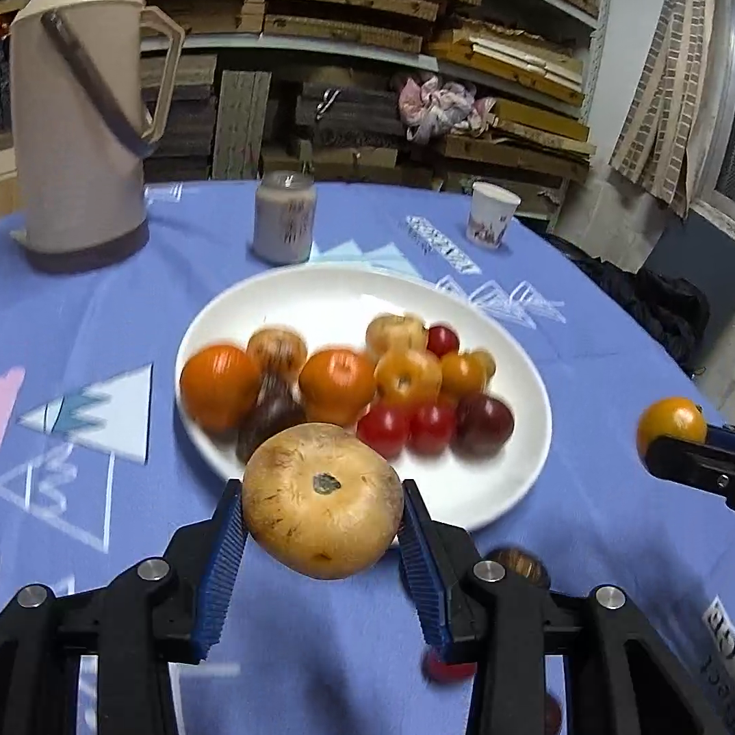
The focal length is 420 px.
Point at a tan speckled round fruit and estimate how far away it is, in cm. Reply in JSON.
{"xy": [323, 500], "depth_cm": 10.0}
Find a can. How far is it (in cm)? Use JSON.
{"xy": [285, 220], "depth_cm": 40.2}
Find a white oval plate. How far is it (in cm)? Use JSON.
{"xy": [520, 466], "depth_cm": 23.9}
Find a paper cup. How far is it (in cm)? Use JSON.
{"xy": [493, 216], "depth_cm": 52.3}
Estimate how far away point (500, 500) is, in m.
0.211
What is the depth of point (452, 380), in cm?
27.3
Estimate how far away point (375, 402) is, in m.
0.274
